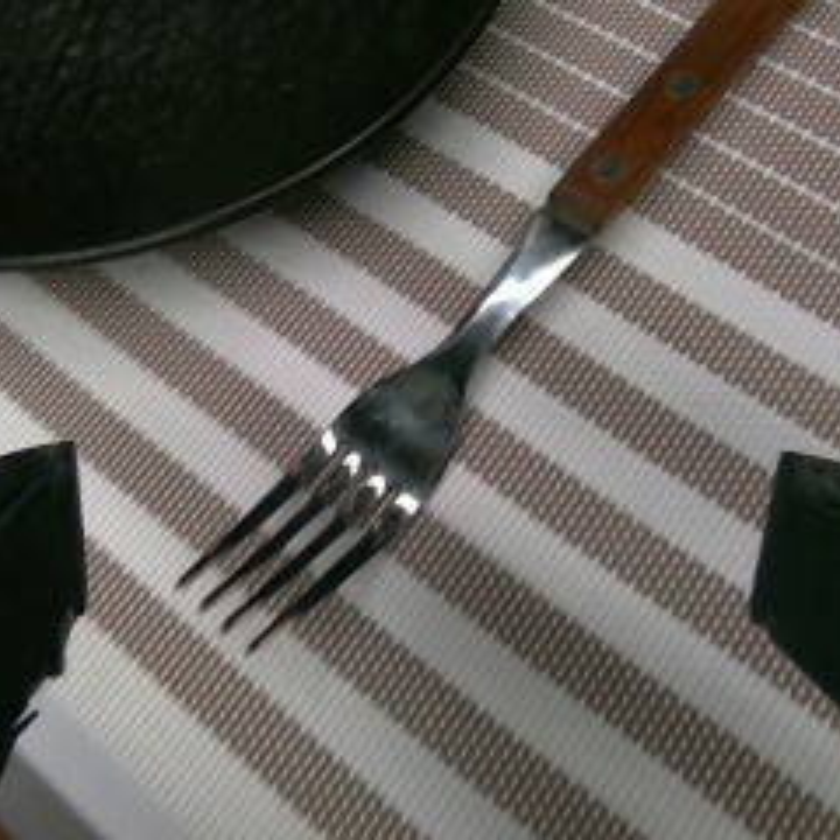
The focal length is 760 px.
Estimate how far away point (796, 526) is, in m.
0.082
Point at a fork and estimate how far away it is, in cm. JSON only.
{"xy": [355, 488], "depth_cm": 15.1}
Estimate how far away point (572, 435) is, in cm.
15.0
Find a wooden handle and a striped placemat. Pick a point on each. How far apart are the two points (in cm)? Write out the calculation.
Wooden handle: at (712, 43), depth ≈ 16.4 cm
Striped placemat: at (824, 306), depth ≈ 15.4 cm
Difference across the image ≈ 6.1 cm
Depth difference = 16.4 − 15.4 = 1.0 cm
Total distance = √(difference across the image² + depth difference²) = √(6.1² + 1.0²) = 6.2 cm
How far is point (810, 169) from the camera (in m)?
0.164
